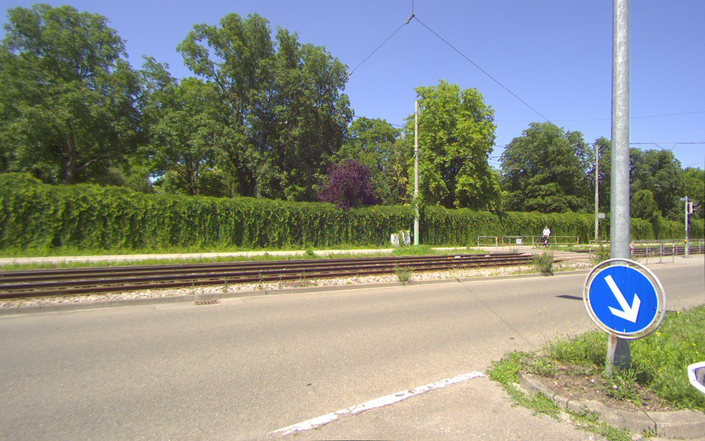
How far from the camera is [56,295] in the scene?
7608 mm

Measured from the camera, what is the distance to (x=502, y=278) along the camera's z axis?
10909 mm

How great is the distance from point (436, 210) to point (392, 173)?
83.9ft

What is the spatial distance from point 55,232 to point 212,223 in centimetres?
663

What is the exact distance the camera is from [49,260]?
1250 cm

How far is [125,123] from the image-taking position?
22.4 meters

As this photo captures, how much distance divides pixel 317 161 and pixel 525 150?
102ft

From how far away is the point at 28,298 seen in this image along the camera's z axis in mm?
7362

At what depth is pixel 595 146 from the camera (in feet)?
134

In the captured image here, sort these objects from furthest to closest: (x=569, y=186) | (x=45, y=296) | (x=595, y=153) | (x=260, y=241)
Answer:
(x=569, y=186)
(x=595, y=153)
(x=260, y=241)
(x=45, y=296)

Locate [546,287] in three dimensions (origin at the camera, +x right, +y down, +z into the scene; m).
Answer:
(4.91, 1.59, 9.29)

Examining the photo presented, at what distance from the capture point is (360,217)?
24607mm

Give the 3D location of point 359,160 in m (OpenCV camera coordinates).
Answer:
(0.32, -4.55, 27.28)

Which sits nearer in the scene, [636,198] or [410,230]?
[410,230]

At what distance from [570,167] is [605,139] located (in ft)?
13.9

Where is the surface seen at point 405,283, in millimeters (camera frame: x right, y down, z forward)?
(1348, 1555, 9780)

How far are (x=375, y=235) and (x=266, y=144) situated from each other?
13.3 metres

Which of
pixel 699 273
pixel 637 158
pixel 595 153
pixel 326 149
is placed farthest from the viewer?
pixel 637 158

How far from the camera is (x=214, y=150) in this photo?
25653mm

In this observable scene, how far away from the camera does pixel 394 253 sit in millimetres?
19592

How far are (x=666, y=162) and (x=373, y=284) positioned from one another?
67130mm

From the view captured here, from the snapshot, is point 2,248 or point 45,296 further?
point 2,248

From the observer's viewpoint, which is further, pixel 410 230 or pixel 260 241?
pixel 410 230
